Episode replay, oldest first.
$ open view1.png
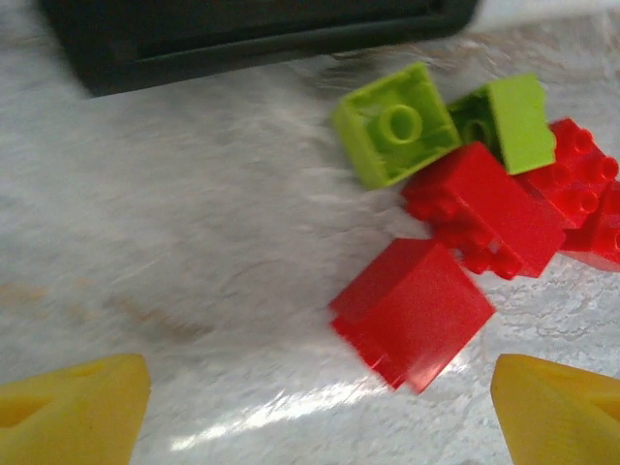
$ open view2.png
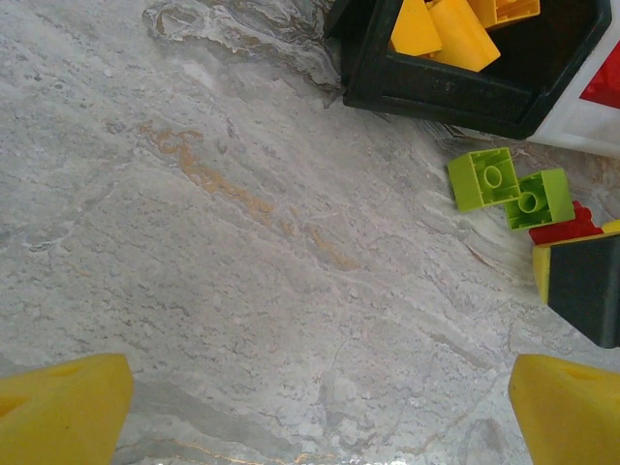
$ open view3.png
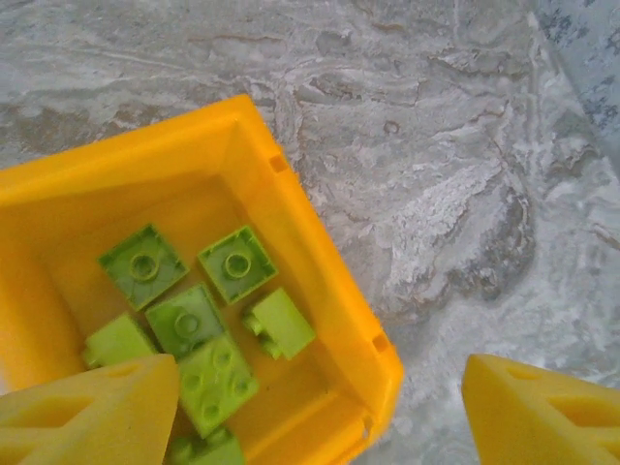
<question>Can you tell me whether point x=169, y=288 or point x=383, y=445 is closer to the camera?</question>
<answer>That would be point x=169, y=288.</answer>
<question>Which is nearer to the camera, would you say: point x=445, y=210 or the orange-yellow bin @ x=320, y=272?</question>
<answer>The orange-yellow bin @ x=320, y=272 is the nearer one.</answer>
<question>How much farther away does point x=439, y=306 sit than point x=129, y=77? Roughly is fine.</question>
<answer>It's 0.04 meters farther away.</answer>
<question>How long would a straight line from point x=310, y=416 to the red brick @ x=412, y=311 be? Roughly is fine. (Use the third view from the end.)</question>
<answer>Looks like 0.06 meters.</answer>
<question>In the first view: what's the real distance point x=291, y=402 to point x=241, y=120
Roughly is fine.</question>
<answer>My estimate is 0.10 meters.</answer>
